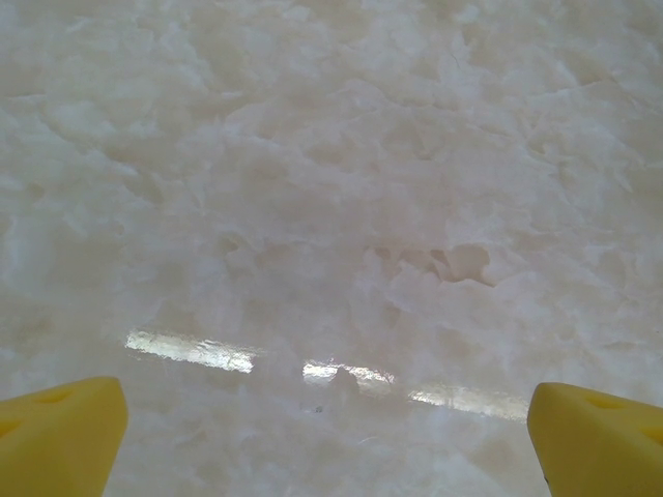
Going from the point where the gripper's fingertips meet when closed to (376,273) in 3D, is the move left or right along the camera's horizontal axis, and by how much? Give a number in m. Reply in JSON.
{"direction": "right", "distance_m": 0.031}

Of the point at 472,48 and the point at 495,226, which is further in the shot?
the point at 472,48

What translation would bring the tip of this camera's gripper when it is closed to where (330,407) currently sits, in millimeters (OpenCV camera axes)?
(3, 54, 137)

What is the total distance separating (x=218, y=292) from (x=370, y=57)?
0.654ft

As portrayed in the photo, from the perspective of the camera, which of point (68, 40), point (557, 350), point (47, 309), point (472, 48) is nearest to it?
point (47, 309)

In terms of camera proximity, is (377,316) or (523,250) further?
(523,250)

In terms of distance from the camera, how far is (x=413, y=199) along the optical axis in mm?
270

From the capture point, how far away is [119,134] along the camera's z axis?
0.854 ft

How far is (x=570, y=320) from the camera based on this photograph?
0.26m

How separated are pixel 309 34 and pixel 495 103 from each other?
145mm

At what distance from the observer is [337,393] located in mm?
233

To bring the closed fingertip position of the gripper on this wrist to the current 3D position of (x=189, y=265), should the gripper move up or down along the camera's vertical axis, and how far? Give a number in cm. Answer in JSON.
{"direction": "up", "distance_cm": 2.6}

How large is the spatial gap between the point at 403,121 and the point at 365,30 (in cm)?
8.0

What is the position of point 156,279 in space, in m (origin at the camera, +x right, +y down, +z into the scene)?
(-0.099, 0.016, 0.239)

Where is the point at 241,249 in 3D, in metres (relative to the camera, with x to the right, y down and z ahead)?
(-0.051, -0.002, 0.249)

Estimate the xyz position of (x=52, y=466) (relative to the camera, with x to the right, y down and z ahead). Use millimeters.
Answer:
(-48, 38, 70)

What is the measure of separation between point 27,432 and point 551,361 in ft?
0.88

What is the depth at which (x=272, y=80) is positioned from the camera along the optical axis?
282 millimetres

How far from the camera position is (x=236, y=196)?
257mm

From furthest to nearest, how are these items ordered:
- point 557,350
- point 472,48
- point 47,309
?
1. point 472,48
2. point 557,350
3. point 47,309

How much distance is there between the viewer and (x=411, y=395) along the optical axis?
0.778 feet

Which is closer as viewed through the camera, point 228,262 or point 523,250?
point 228,262

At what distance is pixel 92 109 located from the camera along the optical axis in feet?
0.86

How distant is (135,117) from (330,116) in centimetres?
12.9

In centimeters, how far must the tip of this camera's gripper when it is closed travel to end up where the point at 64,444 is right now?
5.2

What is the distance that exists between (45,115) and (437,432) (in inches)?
12.26

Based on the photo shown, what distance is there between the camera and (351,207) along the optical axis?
0.26m
